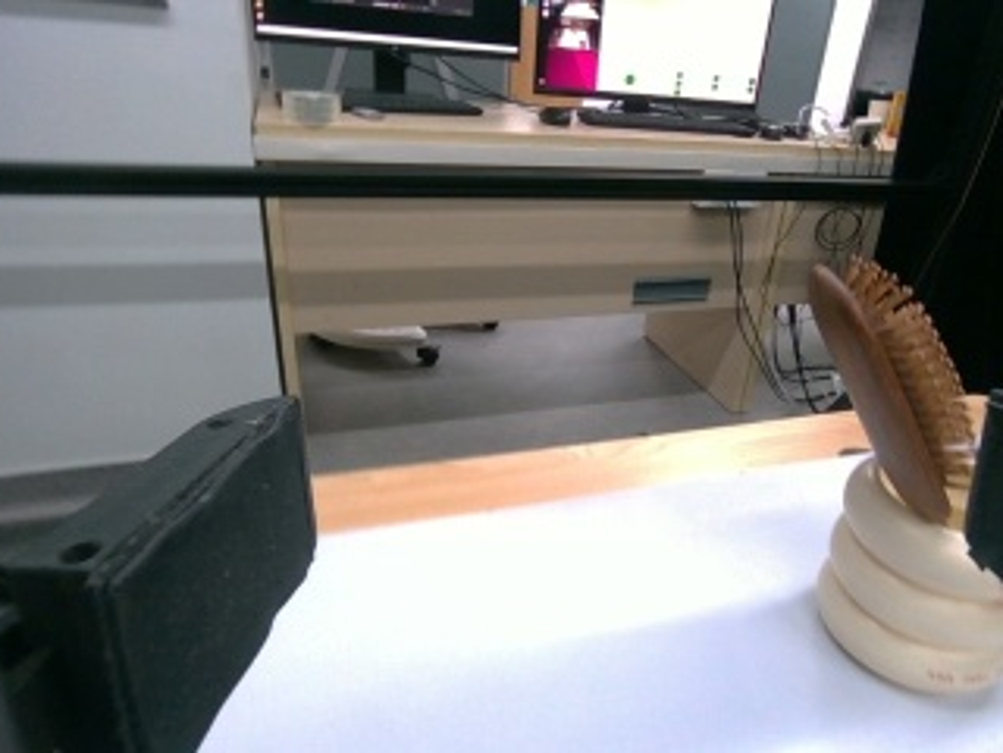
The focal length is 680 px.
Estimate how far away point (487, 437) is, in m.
1.698
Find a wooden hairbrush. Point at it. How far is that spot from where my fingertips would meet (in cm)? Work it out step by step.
Where the fingertips would meet: pixel (626, 421), depth ~ 11.4 cm
Wooden hairbrush: pixel (879, 331), depth ~ 28.6 cm
Forward = object depth - fingertip depth = 28.6 - 11.4 = 17.2 cm
Right of the fingertips ~ 12.1 cm
Down from the fingertips ~ -2.7 cm
Total distance = sqrt(forward**2 + right**2 + down**2) = sqrt(17.2**2 + 12.1**2 + (-2.7)**2) = 21.2 cm
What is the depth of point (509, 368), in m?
2.050
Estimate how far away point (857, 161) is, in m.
1.645
